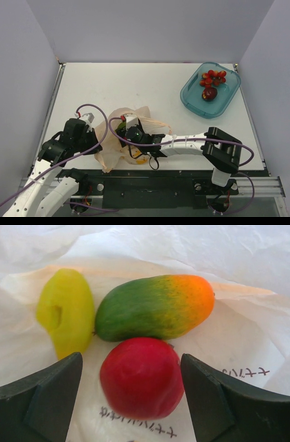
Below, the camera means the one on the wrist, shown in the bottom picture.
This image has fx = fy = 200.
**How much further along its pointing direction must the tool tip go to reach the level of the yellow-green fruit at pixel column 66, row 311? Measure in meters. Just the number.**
0.052

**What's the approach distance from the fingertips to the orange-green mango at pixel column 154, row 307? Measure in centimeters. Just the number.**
4.9

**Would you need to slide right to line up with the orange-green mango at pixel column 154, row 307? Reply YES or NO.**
YES.

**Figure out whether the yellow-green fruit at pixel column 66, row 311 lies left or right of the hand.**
left

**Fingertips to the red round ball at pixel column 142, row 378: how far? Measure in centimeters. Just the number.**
1.9

